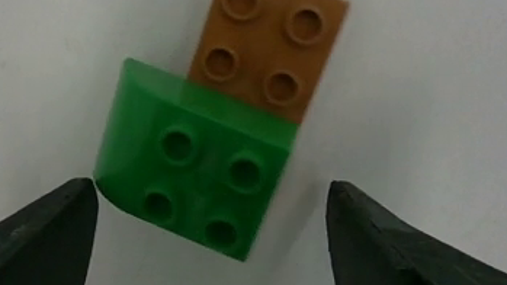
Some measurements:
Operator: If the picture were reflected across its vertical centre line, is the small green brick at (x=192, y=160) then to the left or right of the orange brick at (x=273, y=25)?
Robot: right
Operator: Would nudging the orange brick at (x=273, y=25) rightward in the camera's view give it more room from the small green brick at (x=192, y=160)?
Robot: yes
